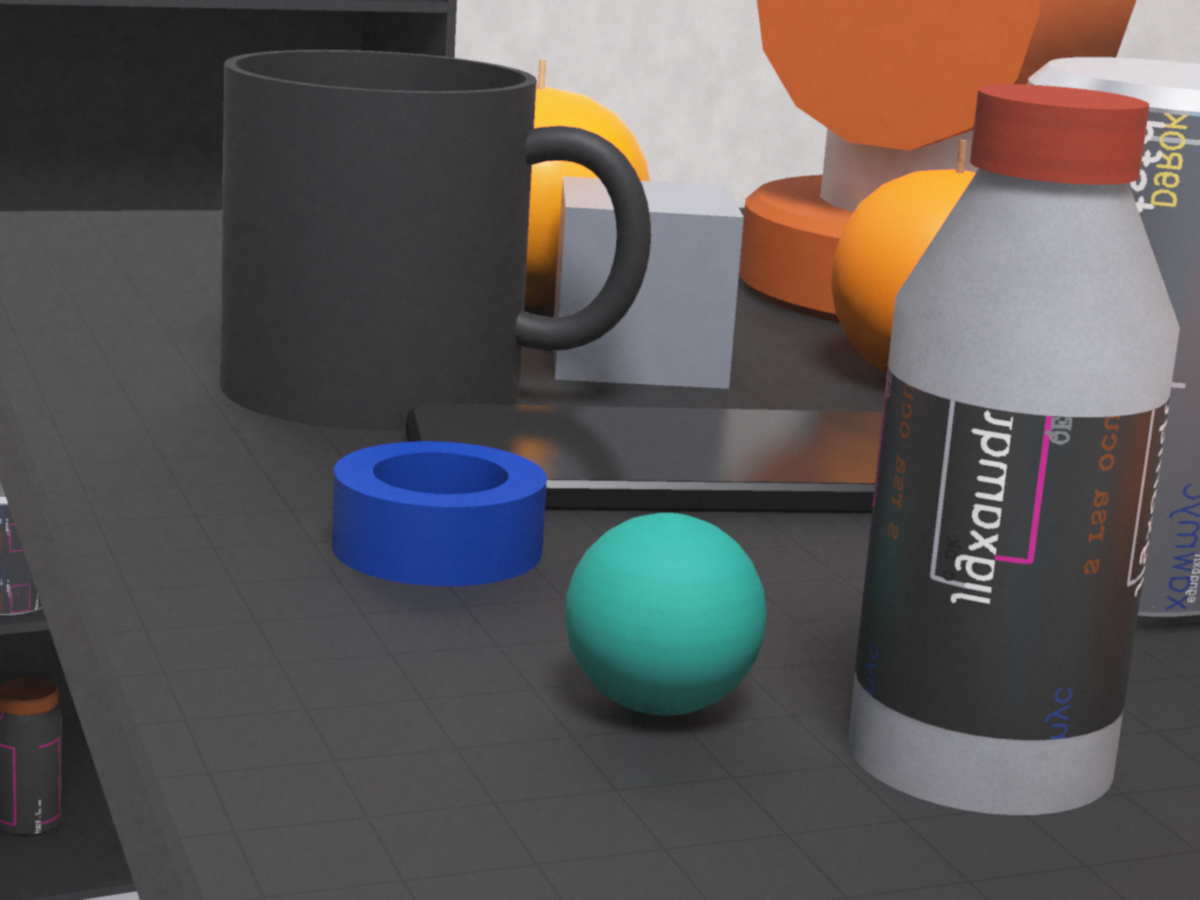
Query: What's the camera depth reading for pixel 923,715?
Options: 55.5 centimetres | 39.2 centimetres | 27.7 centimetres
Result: 39.2 centimetres
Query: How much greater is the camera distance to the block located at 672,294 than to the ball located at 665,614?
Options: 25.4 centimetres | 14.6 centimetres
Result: 25.4 centimetres
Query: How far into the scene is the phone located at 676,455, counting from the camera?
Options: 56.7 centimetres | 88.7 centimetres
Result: 56.7 centimetres
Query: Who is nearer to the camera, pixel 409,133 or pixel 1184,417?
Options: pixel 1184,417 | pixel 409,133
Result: pixel 1184,417
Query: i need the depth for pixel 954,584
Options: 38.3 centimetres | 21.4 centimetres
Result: 38.3 centimetres
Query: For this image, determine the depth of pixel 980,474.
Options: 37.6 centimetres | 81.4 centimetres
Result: 37.6 centimetres
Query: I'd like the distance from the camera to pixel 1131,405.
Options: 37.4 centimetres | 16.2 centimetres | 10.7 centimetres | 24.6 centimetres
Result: 37.4 centimetres
